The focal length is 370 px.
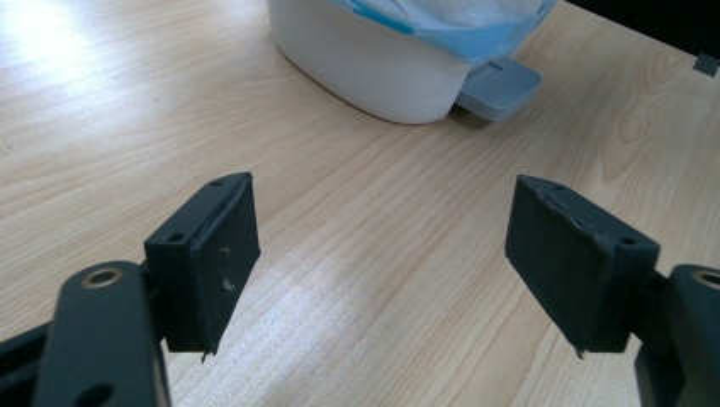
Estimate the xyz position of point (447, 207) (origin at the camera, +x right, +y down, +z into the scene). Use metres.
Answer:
(0.052, 0.003, 0.215)

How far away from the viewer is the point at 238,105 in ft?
0.801

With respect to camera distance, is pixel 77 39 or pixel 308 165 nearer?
pixel 308 165

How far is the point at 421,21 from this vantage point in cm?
18.3

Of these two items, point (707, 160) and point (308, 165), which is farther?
point (707, 160)

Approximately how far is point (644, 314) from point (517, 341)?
11.0 cm

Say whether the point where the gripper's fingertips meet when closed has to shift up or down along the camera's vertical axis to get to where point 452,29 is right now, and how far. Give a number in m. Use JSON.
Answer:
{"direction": "up", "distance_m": 0.095}

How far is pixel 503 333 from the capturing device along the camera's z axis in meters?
0.172

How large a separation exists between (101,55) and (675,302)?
330 millimetres

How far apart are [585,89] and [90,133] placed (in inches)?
14.89

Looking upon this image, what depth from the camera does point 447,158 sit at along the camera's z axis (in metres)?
0.241

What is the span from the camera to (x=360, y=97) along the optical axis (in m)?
0.247

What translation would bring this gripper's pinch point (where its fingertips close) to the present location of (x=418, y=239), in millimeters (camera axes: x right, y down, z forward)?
(22, 13, 85)

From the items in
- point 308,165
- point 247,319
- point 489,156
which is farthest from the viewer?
point 489,156

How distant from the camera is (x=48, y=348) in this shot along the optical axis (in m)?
0.054

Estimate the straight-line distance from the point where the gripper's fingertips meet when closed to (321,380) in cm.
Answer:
7.9

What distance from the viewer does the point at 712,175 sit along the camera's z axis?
0.890ft

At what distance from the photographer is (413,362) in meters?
0.158

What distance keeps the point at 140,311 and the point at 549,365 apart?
0.561 ft

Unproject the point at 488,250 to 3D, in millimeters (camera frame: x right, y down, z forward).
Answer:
(71, 26, 200)

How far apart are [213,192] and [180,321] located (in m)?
0.032

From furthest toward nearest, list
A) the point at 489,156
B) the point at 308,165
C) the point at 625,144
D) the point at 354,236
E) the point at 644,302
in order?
the point at 625,144 → the point at 489,156 → the point at 308,165 → the point at 354,236 → the point at 644,302

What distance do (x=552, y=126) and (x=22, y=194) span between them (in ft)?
1.102

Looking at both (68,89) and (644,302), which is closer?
(644,302)

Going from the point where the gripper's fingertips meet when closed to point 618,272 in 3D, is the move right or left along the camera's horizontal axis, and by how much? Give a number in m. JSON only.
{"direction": "right", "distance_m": 0.040}

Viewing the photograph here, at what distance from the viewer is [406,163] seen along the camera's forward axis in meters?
0.233

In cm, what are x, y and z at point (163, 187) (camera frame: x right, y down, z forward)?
(-10.4, -0.8, 19.6)
